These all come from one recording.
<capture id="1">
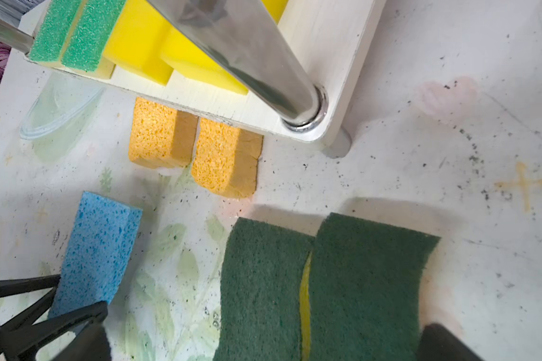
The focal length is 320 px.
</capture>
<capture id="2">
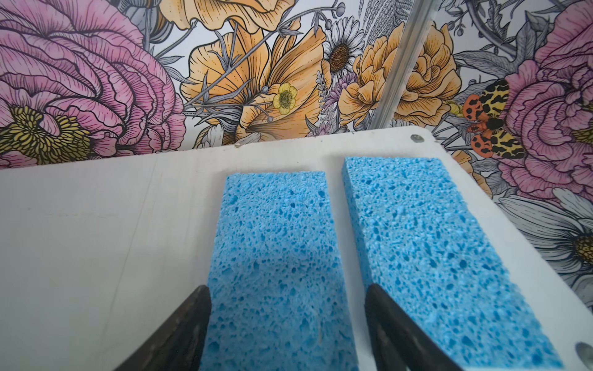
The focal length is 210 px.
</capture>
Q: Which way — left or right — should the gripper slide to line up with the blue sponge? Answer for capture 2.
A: right
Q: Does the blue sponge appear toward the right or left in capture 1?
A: left
